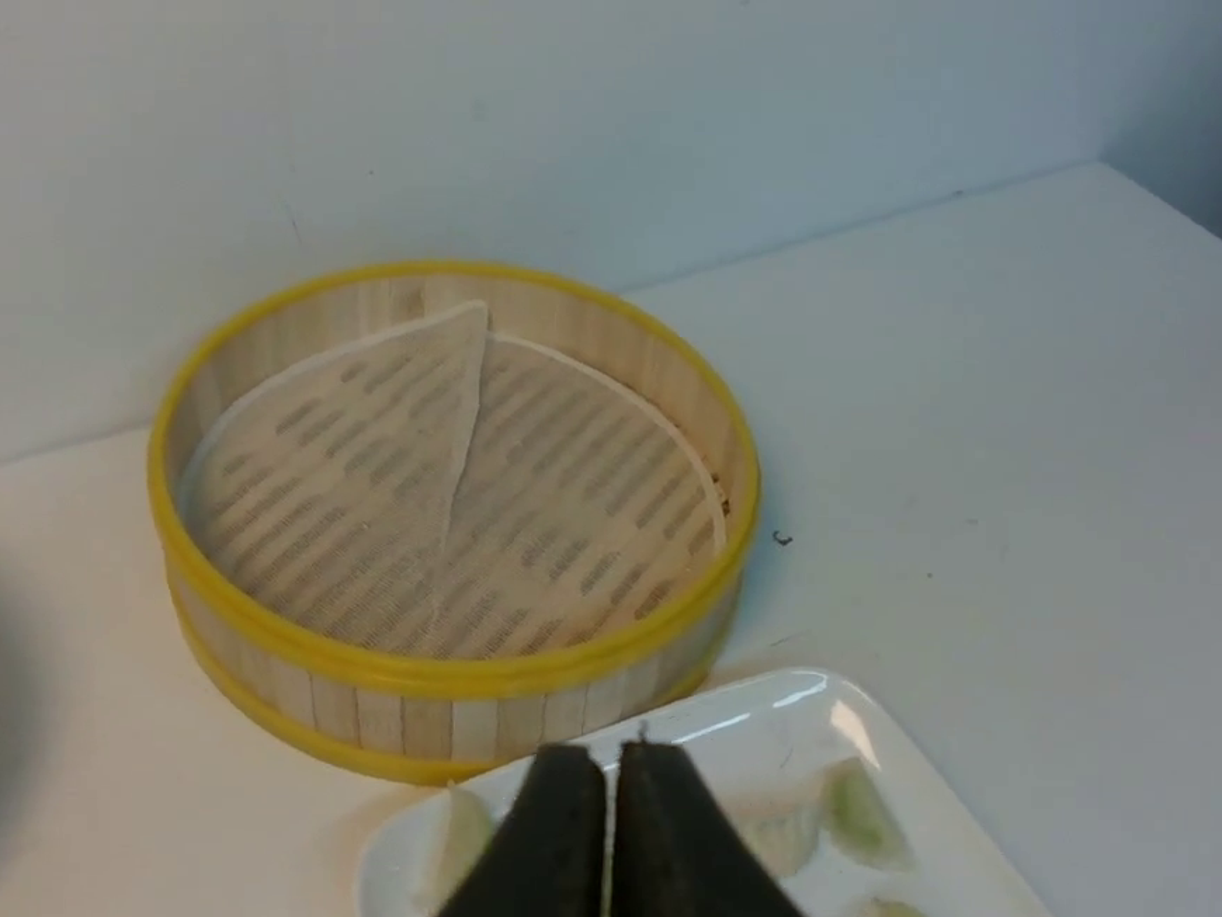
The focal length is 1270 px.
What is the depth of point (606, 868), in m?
0.10
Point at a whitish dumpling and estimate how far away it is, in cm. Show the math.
Location: (858, 819)
Edges: (830, 769), (886, 868)
Span in the image = √((886 - 830)² + (868 - 769)²) = 114 px
Real span ≈ 4.3 cm
Distance = focal length × real span / span in the image = 1270 × 4.3 / 114 = 47.9 cm
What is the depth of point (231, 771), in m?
0.49
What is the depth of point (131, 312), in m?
0.58
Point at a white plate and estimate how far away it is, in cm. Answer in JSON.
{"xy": [784, 721], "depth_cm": 52.6}
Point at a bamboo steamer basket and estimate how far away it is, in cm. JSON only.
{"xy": [416, 711], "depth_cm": 46.6}
